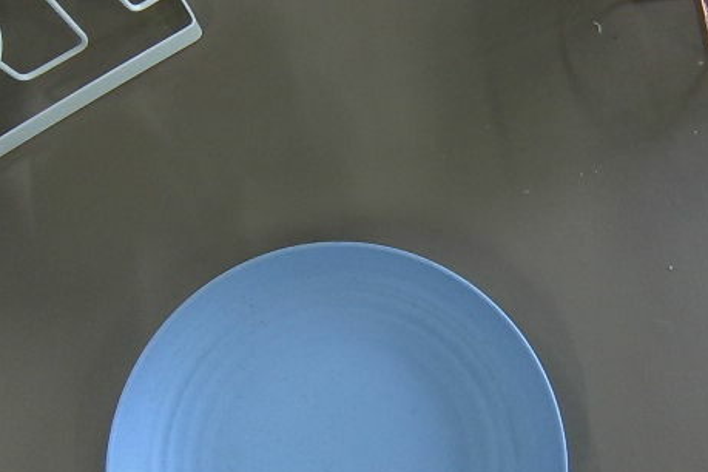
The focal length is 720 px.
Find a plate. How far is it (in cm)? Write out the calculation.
Pixel: (337, 461)
Endpoints: (107, 454), (565, 454)
Span in the image = 565 - 107 = 458 px
Actual span ≈ 22.6 cm
Distance from the camera = focal length * actual span / span in the image = 720 * 22.6 / 458 = 35.5 cm
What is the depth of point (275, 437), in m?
0.376
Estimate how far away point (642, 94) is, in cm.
40.3
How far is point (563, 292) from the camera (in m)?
0.389
